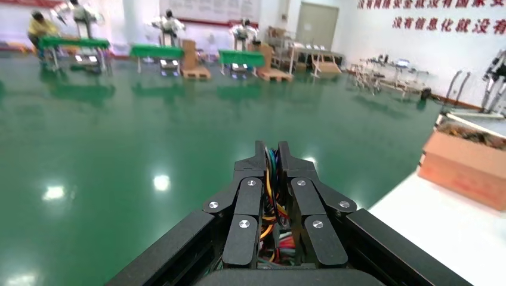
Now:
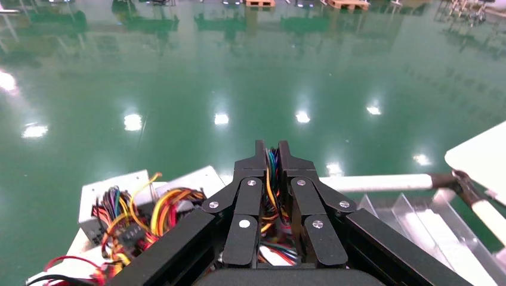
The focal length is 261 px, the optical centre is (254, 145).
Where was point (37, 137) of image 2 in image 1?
out of view
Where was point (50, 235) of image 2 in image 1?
out of view
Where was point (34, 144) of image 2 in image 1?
out of view
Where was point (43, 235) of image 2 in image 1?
out of view
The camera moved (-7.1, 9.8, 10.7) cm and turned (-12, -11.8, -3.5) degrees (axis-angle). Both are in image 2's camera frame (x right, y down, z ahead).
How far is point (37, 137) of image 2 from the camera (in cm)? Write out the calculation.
Same point in image 1: out of view, so can't triangulate
Estimated depth ≈ 161.1 cm
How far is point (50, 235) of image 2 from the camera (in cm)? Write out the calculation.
Same point in image 1: out of view, so can't triangulate
Estimated depth ≈ 113.1 cm
